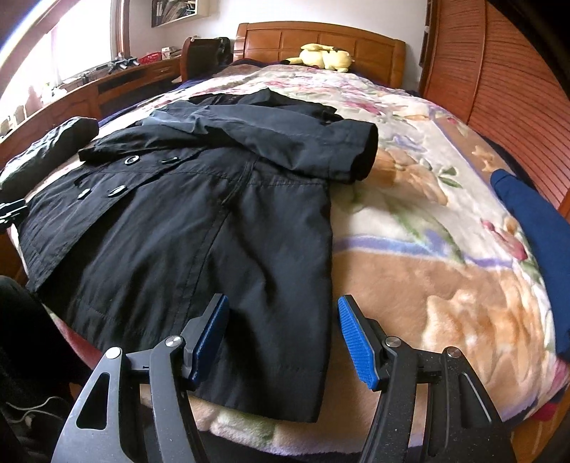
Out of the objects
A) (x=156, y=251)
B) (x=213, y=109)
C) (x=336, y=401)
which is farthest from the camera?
(x=213, y=109)

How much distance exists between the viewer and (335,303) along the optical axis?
0.141m

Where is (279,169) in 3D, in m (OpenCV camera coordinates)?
(-0.005, -0.076, 0.239)

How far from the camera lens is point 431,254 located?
176 millimetres

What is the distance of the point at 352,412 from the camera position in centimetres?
9.1

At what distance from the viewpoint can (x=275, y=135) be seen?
241 mm

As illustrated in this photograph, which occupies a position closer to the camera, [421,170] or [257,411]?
[257,411]

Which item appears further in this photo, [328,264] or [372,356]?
[328,264]

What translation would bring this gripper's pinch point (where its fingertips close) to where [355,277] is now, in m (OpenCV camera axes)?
(0.051, -0.009, 0.029)

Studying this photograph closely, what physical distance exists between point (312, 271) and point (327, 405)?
0.085 meters

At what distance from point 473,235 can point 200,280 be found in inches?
11.68

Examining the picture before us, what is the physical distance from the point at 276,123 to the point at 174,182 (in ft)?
0.477

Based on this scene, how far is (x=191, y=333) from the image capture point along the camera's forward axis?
0.257 feet

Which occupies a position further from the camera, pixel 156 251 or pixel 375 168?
pixel 375 168

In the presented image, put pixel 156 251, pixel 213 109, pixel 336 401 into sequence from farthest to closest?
1. pixel 213 109
2. pixel 156 251
3. pixel 336 401

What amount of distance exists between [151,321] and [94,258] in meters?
0.082

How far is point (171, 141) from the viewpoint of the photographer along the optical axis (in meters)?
0.272

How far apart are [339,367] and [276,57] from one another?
2.033 m

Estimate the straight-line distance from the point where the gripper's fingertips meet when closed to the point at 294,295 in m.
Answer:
0.007

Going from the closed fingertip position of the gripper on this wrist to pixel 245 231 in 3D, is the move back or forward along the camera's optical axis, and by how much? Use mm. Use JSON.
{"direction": "forward", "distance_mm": 41}

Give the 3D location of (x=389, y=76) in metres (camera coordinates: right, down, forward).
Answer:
(0.886, -1.362, 1.369)

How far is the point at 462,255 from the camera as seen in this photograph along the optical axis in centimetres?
17.7

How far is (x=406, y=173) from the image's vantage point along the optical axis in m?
0.300

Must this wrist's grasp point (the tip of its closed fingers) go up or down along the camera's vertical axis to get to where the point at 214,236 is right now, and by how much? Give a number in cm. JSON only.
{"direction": "up", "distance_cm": 3.9}

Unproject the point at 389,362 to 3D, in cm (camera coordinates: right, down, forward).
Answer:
(3.8, 4.4, 6.6)

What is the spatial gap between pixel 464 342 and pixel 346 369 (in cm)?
9.3

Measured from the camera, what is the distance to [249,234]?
168 mm
